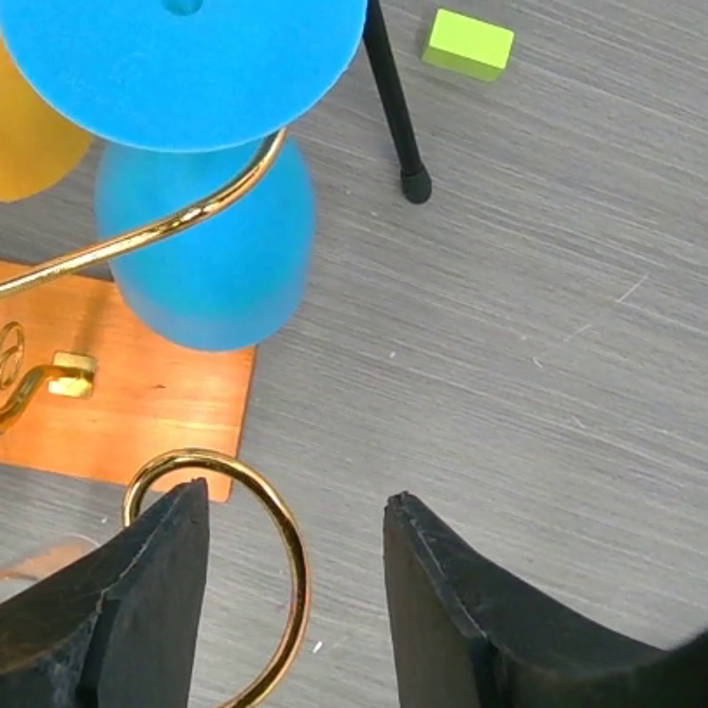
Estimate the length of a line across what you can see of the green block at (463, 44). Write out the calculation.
Actual size ≈ 5.2 cm
Endpoints: (429, 34), (510, 59)
Size in pixels = √((510 − 429)² + (59 − 34)²) = 85 px
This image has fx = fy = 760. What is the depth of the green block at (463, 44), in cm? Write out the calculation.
Depth = focal length × actual size ÷ size in pixels = 760 × 5.2 ÷ 85 = 46.5 cm
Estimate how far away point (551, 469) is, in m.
0.499
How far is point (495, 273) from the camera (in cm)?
49.4
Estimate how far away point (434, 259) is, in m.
0.491
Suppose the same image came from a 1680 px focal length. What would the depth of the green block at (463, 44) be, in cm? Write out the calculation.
Depth = focal length × actual size ÷ size in pixels = 1680 × 5.2 ÷ 85 = 102.8 cm
